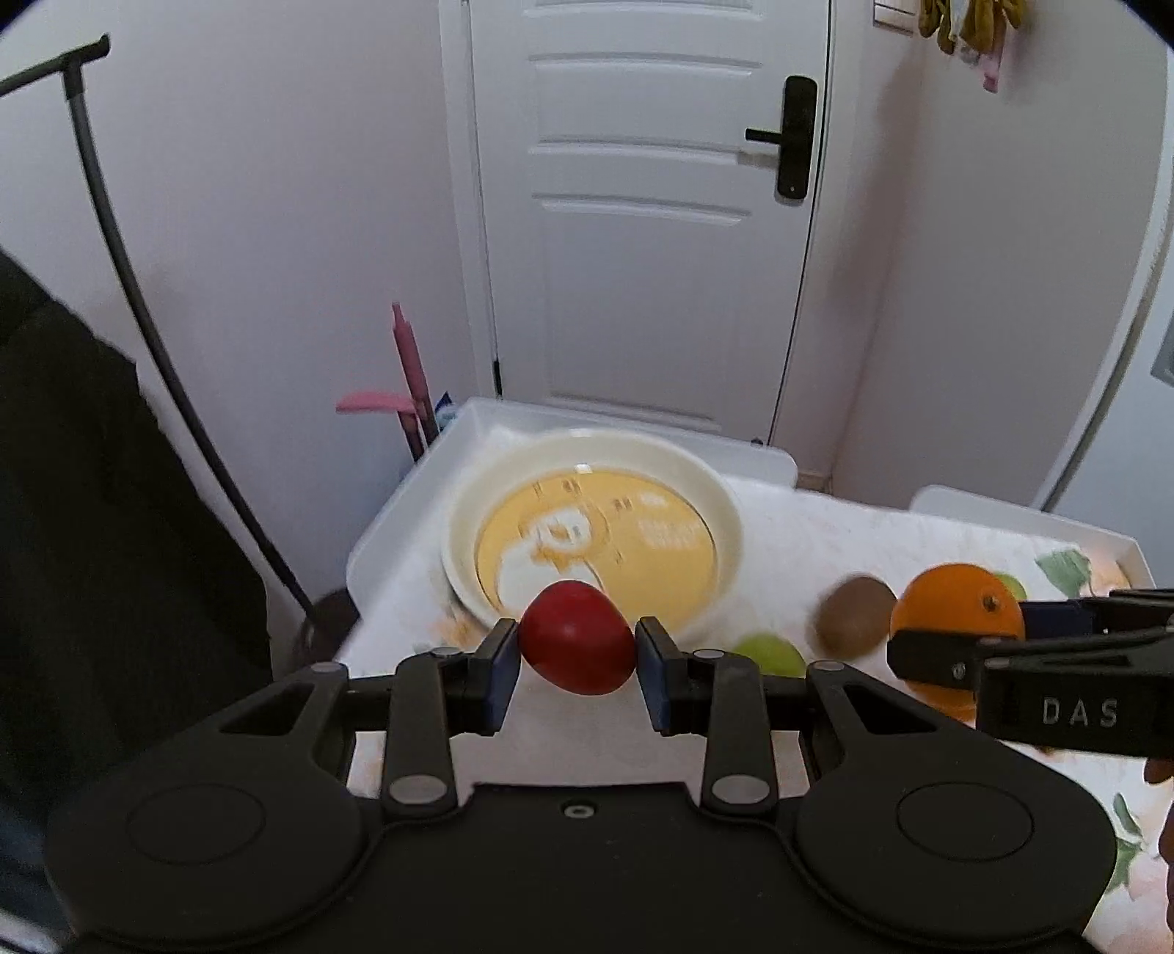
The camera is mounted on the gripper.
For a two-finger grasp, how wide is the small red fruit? approx. 3.4 centimeters
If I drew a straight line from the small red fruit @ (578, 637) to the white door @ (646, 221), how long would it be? approx. 116.0 centimeters
